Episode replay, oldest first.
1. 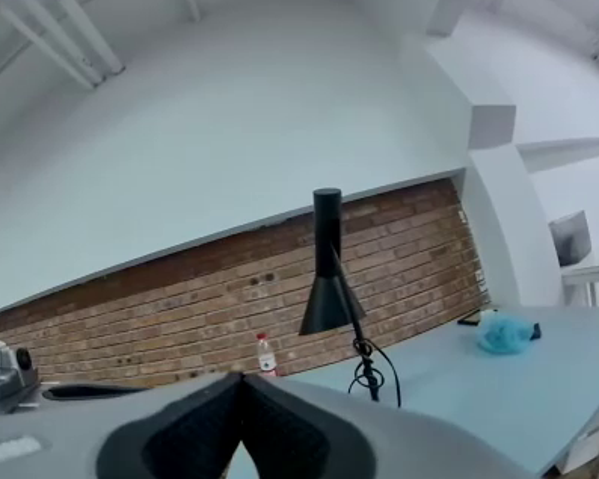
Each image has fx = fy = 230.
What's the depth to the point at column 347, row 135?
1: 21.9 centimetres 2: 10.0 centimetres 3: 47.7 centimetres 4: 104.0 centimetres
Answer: 4
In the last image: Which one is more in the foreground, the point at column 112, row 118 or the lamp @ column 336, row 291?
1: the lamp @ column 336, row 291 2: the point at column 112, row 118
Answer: 1
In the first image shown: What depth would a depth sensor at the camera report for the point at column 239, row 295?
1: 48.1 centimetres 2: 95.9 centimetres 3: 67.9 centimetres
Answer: 2
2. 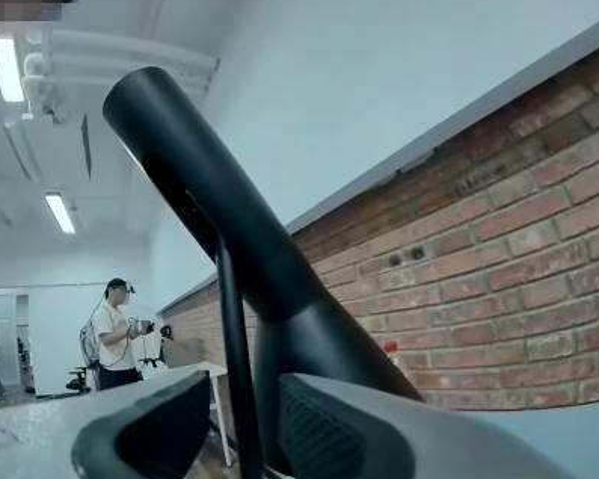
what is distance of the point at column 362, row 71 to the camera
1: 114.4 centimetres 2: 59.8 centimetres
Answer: 2
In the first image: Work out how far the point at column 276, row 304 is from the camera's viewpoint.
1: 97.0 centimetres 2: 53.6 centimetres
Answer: 1
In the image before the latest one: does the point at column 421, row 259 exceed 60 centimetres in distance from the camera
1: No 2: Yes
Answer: 2
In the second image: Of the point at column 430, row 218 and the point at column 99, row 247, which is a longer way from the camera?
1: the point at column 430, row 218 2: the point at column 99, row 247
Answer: 2
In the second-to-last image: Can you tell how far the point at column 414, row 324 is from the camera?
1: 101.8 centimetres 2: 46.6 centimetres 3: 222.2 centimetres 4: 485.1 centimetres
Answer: 1
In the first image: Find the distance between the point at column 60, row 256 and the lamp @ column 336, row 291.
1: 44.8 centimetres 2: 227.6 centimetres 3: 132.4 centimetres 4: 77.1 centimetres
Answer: 3
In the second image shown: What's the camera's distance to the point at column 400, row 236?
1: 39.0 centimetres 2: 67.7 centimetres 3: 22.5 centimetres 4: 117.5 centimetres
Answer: 2
